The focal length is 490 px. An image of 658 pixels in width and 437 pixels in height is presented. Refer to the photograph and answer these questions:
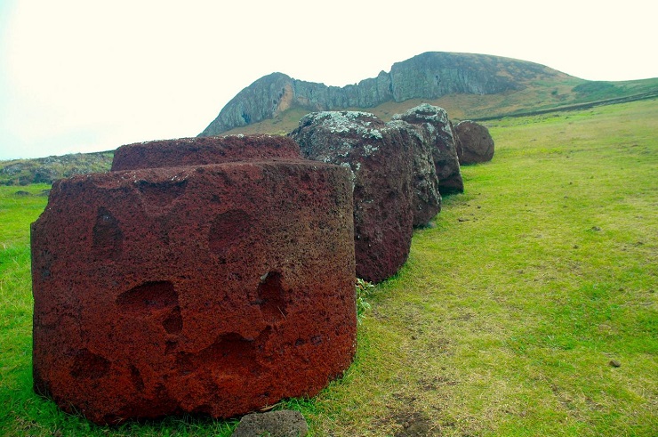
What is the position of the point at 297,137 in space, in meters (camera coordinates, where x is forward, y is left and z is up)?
(7.04, 0.45, 1.16)

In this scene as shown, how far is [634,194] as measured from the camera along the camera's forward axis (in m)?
8.80

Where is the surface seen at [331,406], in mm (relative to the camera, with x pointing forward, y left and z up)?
(3658, -17, -1400)

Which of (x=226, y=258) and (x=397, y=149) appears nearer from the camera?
(x=226, y=258)

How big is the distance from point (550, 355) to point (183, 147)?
3.58m

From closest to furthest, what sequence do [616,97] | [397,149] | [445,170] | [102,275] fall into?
[102,275] → [397,149] → [445,170] → [616,97]

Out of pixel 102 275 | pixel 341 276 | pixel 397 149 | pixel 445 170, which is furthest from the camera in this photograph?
pixel 445 170

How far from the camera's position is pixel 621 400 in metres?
3.62

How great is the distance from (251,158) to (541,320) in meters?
3.30

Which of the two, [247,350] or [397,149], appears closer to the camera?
[247,350]

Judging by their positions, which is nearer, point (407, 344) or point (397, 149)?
point (407, 344)

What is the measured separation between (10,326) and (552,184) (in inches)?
387

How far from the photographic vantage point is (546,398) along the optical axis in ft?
12.2

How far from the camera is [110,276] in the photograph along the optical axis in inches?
128

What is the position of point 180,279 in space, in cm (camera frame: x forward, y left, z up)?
(326, 98, -40)

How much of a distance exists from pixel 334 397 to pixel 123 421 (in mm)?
1524

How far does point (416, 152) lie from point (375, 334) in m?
4.83

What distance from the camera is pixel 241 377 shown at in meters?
3.49

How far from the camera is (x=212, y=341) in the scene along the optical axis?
3.37 metres

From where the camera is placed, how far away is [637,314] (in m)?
4.77

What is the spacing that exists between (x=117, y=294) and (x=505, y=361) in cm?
319

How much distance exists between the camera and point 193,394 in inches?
133

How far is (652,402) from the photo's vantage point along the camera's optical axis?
11.7 ft
